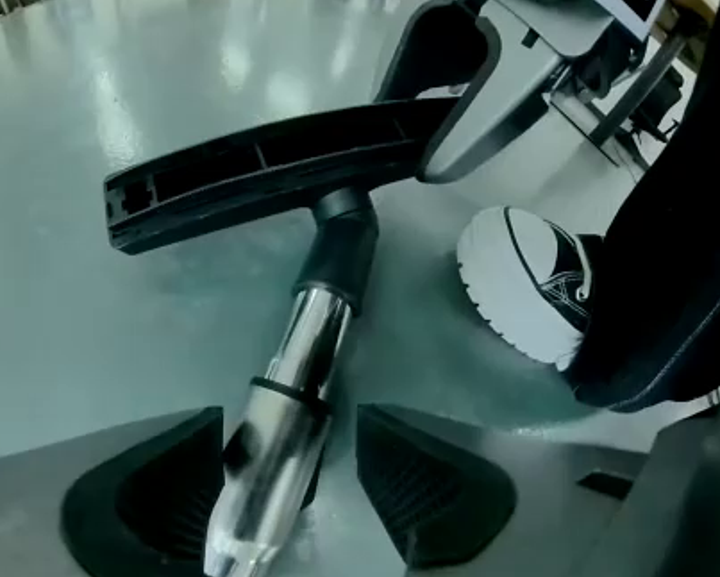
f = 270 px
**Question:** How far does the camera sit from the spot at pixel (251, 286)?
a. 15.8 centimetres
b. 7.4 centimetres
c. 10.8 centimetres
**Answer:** a.

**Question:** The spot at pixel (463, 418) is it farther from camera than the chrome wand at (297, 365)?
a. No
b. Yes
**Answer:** b.

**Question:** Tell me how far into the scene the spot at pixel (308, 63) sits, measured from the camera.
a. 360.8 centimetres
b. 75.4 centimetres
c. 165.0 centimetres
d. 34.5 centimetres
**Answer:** d.

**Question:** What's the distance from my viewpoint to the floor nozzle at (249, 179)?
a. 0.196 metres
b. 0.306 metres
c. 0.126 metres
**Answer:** c.

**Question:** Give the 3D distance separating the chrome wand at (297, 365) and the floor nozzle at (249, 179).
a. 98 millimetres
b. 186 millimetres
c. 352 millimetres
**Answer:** a.

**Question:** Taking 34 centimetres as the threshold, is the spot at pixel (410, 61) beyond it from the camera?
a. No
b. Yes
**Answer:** a.

